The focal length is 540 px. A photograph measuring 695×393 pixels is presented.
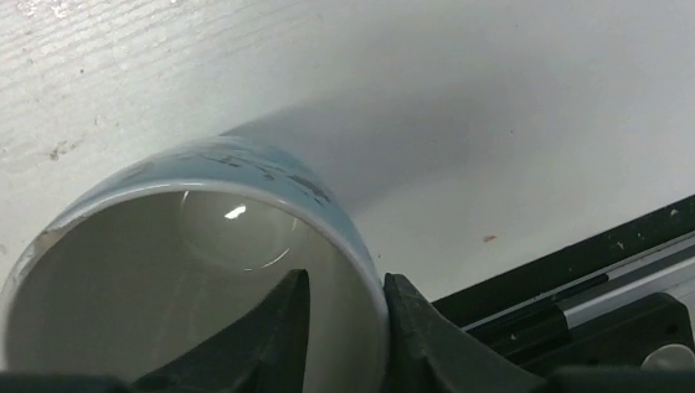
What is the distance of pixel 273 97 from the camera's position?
200mm

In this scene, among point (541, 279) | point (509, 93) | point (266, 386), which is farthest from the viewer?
point (541, 279)

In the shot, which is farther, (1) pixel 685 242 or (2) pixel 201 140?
(1) pixel 685 242

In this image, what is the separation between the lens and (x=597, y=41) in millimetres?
206

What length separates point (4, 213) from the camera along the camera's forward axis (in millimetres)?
202

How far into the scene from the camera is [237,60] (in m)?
0.195

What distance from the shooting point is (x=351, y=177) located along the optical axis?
212 millimetres

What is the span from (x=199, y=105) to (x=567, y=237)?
0.528 feet

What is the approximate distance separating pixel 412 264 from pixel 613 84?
0.108m

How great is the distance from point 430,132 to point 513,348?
106 millimetres

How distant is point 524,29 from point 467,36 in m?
0.022

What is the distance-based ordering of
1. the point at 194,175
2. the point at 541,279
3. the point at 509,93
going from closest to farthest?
1. the point at 194,175
2. the point at 509,93
3. the point at 541,279

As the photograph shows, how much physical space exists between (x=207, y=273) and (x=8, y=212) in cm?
8.3

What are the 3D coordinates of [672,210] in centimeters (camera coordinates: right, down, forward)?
(14.3, 0.6, 23.3)

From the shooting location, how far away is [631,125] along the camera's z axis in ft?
0.715

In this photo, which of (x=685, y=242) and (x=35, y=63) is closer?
(x=35, y=63)

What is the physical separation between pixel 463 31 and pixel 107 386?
0.624 feet

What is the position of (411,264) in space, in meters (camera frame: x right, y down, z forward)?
(0.027, 0.029, 0.226)

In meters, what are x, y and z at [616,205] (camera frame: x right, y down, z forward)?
(0.115, 0.004, 0.228)

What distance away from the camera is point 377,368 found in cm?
12.0

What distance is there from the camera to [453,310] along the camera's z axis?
23.6 centimetres

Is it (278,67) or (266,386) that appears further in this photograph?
(278,67)

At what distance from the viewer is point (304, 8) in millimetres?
192
